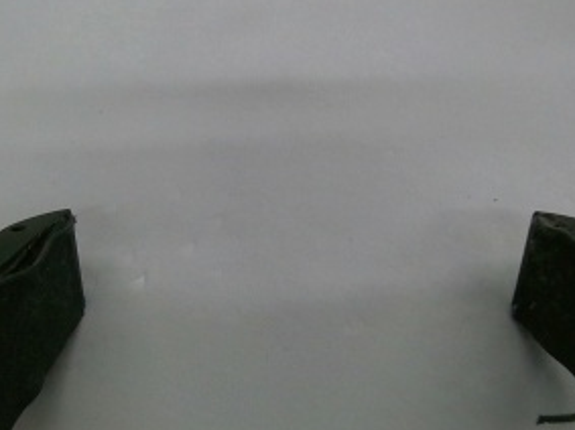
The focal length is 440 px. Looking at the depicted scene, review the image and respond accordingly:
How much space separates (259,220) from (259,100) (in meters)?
0.036

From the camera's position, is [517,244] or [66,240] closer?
[66,240]

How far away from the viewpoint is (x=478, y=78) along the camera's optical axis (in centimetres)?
12.9

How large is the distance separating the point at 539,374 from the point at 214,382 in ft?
0.204

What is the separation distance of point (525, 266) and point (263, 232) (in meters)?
0.054

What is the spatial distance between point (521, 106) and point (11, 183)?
0.132 metres

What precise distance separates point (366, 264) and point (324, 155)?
3.1 cm

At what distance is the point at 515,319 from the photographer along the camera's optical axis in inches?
3.68

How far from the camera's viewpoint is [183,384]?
3.34 inches

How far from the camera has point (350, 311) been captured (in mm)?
98

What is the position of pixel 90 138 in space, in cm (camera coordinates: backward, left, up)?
(-11.3, 5.2, 2.0)

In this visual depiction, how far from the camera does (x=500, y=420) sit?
9.1 centimetres

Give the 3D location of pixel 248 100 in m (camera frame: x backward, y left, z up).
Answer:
(-0.121, 0.011, 0.032)

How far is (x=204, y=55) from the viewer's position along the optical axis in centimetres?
12.7

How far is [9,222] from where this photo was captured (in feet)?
0.299

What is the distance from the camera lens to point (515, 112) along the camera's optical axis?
0.407 ft

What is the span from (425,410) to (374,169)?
5.6 cm

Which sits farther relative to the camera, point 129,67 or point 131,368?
point 129,67

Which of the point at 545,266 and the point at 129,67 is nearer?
the point at 545,266

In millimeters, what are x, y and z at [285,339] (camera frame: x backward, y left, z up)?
(-87, 1, -25)

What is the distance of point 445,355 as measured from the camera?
96 millimetres
